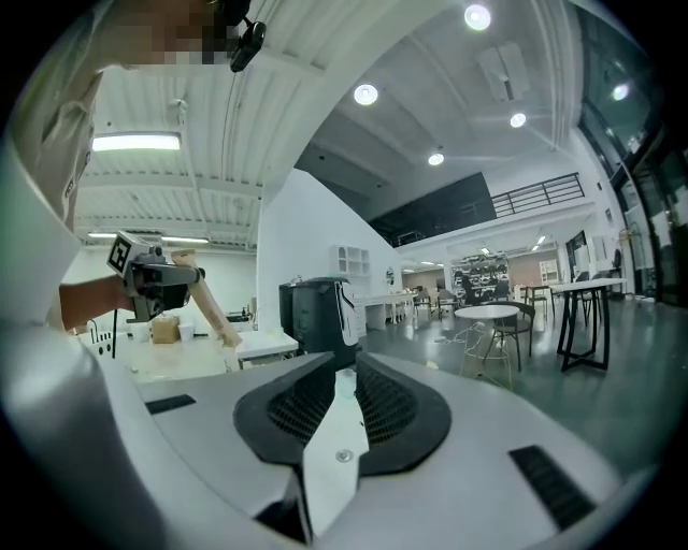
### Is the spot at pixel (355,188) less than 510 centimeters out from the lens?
no

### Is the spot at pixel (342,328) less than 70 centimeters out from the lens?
no

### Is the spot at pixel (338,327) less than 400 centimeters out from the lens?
yes

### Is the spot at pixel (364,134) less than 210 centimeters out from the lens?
no

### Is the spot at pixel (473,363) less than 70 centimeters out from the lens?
no

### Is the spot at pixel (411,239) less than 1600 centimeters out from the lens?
yes

